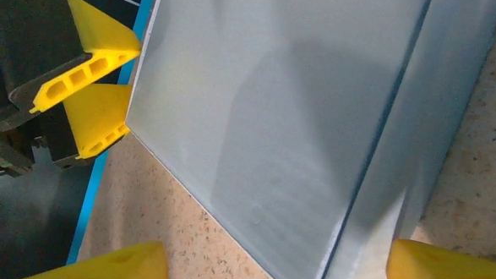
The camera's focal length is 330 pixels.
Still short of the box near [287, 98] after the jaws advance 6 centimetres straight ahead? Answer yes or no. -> no
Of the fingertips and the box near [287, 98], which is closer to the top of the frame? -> the box near [287, 98]
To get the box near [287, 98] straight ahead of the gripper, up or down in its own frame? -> up
